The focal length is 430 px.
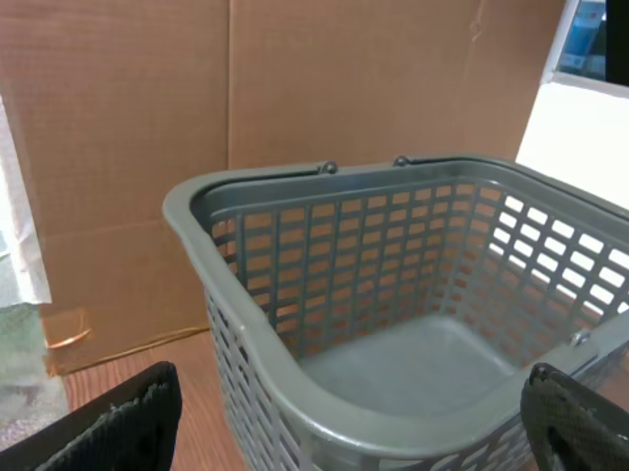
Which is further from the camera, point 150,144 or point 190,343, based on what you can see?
point 190,343

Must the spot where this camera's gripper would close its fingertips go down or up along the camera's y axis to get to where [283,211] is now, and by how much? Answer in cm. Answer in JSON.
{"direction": "up", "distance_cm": 5.7}

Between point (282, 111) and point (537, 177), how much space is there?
12.40 inches

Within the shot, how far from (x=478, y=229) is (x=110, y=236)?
17.42 inches

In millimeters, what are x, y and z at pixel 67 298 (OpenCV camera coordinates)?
(-265, 69, 479)

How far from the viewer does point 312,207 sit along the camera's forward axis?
429mm

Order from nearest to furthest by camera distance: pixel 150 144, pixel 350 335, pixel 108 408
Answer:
pixel 108 408, pixel 150 144, pixel 350 335

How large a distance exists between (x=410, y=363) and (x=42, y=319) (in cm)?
42.5

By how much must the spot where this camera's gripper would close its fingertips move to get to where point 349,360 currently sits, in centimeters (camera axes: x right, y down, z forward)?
(3.8, 12.4, 44.0)

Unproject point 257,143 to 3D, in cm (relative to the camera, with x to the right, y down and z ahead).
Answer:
(-6.6, -10.9, 51.0)

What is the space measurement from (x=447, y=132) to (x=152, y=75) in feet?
1.478

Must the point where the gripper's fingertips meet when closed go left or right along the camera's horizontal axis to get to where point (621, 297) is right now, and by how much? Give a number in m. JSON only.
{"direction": "right", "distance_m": 0.315}

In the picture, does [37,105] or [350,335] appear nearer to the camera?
[37,105]

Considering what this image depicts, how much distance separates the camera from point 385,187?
470mm

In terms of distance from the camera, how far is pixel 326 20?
483mm

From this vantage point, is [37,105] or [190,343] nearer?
[37,105]

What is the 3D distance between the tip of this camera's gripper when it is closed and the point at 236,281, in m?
0.158

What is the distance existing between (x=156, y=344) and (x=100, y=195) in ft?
0.711

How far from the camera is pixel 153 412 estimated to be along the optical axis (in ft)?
0.299

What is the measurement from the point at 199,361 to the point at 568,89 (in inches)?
29.75

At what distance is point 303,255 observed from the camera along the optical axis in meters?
0.447

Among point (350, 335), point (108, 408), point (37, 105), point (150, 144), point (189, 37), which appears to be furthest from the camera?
point (350, 335)

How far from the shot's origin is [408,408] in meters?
0.478

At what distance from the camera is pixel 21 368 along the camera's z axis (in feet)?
1.625

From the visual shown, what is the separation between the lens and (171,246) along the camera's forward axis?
514mm

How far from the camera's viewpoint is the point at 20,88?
0.373 m

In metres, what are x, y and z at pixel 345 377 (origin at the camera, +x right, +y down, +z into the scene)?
(0.038, 0.171, 0.509)
